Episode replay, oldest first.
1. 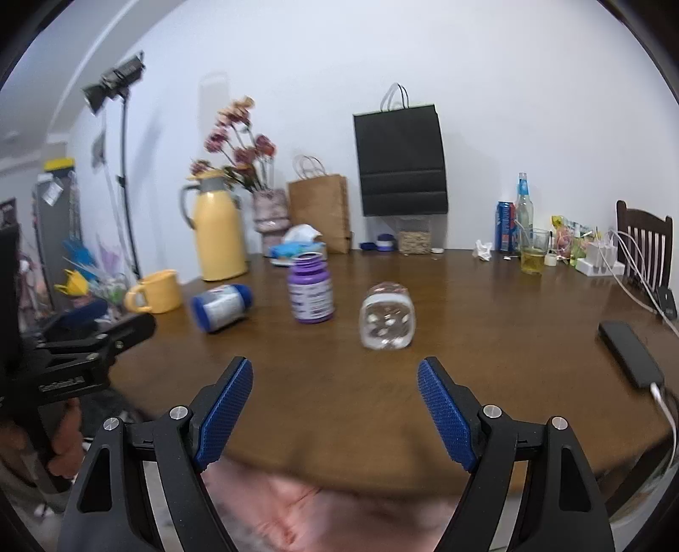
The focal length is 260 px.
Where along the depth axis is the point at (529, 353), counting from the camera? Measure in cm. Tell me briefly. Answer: Roughly 24.8 cm from the viewpoint.
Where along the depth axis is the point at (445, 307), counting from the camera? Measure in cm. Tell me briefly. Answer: Close to 40.2 cm.
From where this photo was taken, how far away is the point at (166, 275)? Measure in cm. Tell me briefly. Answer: 47.6 cm from the camera.
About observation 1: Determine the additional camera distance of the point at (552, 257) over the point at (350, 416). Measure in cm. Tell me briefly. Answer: Estimated 34.0 cm.
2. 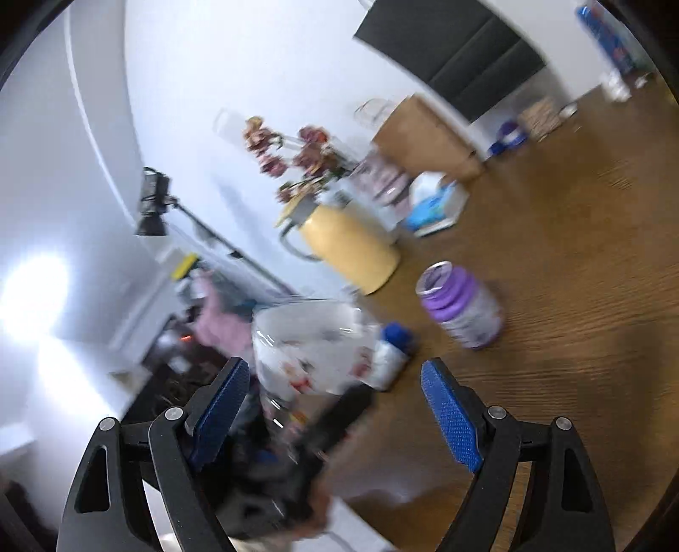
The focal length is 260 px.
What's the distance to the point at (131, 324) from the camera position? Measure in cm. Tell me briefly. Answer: Close to 304.3 cm.
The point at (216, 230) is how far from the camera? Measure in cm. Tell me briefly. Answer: Roughly 188.1 cm from the viewpoint.
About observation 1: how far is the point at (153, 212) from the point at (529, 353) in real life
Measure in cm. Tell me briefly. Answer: 165.0 cm or so.
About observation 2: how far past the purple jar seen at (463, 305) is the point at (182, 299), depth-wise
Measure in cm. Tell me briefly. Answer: Roughly 252.3 cm.
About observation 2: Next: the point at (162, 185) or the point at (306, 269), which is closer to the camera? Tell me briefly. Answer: Looks like the point at (162, 185).
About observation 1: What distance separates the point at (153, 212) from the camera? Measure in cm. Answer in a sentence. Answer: The depth is 117.4 cm.
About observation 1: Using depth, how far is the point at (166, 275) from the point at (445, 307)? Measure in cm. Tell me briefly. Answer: Looks like 55.3 cm.
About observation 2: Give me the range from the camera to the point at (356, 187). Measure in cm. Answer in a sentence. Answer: It's roughly 77.0 cm from the lens.
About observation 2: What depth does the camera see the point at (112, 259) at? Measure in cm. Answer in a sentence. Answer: The depth is 227.5 cm.
